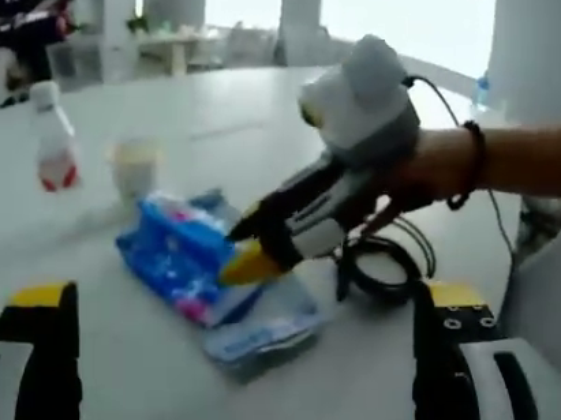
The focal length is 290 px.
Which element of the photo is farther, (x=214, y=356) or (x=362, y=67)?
(x=214, y=356)

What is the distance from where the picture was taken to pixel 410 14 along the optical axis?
1823 millimetres

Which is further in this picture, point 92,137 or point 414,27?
point 414,27

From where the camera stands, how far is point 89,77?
5.022ft

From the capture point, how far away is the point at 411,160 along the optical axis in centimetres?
18.9

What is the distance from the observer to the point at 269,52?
8.202 ft

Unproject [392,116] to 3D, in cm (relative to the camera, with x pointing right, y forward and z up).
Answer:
(7.2, 16.6, 5.5)

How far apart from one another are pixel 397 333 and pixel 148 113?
0.664 m

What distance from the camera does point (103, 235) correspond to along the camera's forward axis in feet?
0.950

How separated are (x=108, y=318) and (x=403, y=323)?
0.891ft

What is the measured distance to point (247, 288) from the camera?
0.806 ft

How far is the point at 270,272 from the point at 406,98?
15.2 centimetres

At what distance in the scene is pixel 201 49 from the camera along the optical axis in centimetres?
282.0

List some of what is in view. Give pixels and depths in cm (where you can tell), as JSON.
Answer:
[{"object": "flatter clear-and-blue packet", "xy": [272, 327]}, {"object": "blue tissue packet", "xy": [180, 247], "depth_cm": 24.6}, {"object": "bottle", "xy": [52, 135], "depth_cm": 21.5}, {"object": "cup", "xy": [133, 168], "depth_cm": 27.8}, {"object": "coiled black cable", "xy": [384, 263]}, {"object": "white table", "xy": [205, 108], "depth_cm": 67.8}]

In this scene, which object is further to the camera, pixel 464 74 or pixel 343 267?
pixel 464 74

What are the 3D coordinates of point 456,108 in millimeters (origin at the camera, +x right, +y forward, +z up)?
(862, 1142, 437)

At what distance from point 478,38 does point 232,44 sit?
2.191 metres

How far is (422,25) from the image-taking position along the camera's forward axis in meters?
1.795
